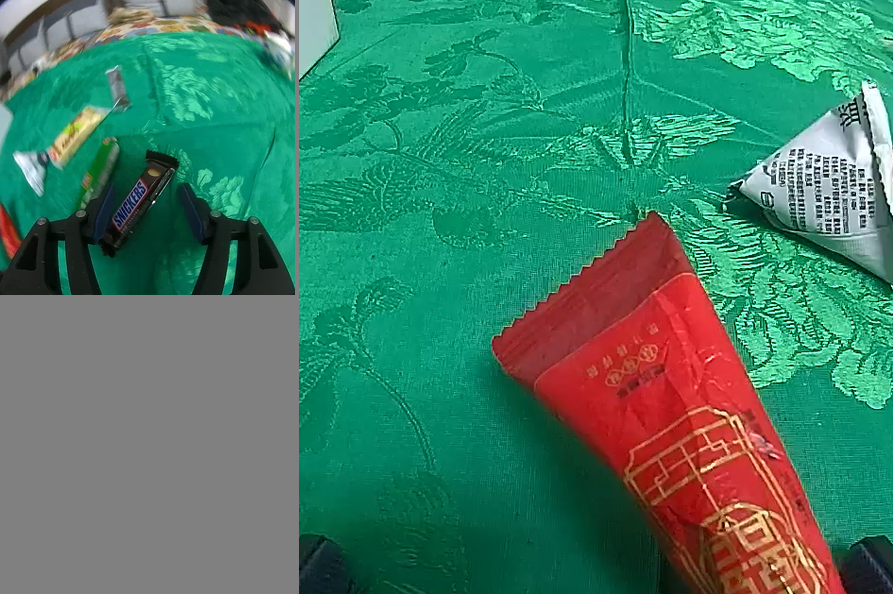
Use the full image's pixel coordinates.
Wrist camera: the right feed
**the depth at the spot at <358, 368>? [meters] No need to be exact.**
0.14 meters

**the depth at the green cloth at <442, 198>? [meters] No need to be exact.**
0.19 meters

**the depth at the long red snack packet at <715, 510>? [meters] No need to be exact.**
0.08 meters

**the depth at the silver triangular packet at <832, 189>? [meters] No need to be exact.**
0.16 meters

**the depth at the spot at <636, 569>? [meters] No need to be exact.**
0.11 meters

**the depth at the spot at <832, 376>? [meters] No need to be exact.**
0.14 meters

